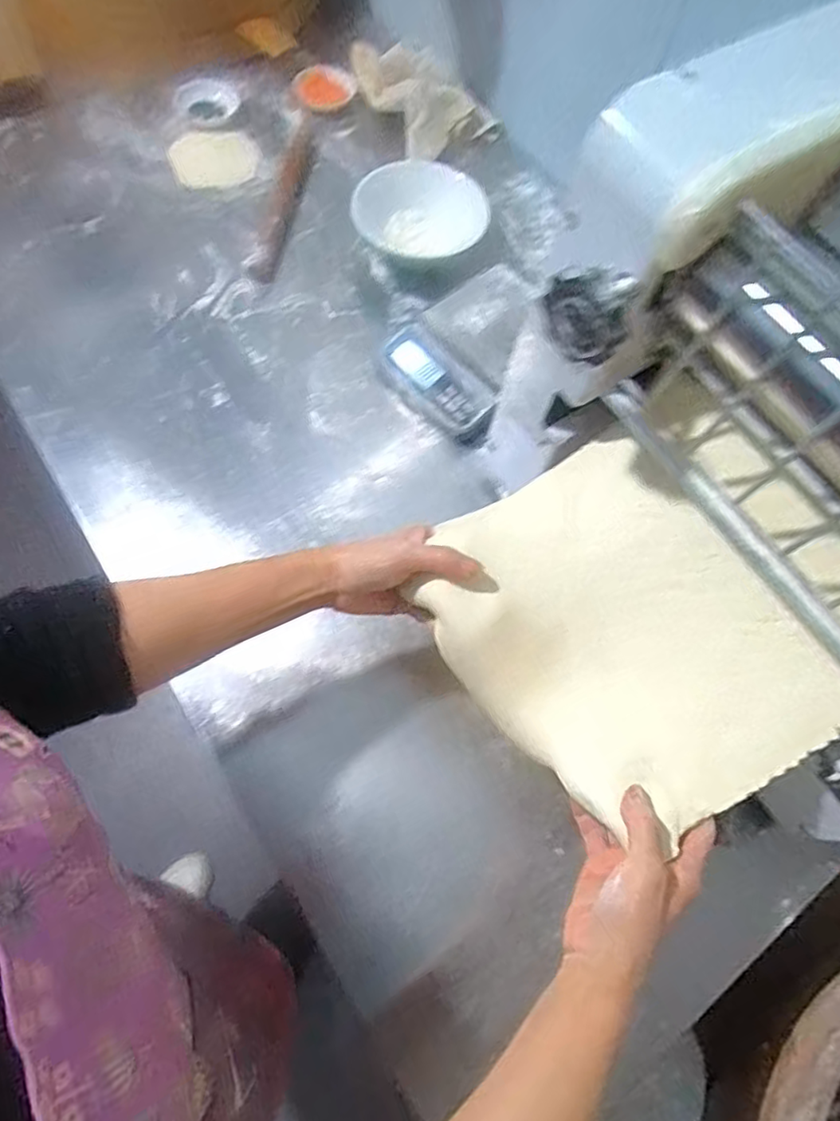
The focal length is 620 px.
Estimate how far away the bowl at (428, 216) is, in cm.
86.5
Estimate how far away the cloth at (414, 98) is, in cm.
104.8
